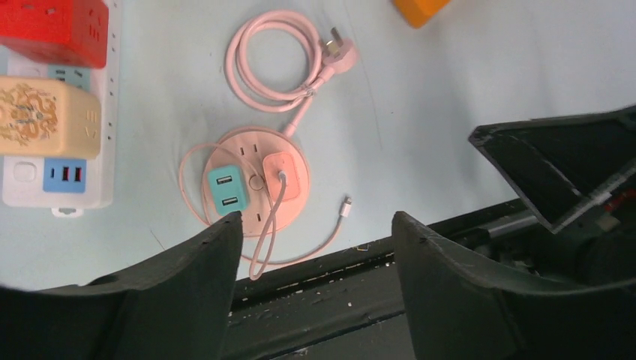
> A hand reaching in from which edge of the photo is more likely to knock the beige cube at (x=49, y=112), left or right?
Left.
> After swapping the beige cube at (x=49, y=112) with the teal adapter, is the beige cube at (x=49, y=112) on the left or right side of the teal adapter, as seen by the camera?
Right.
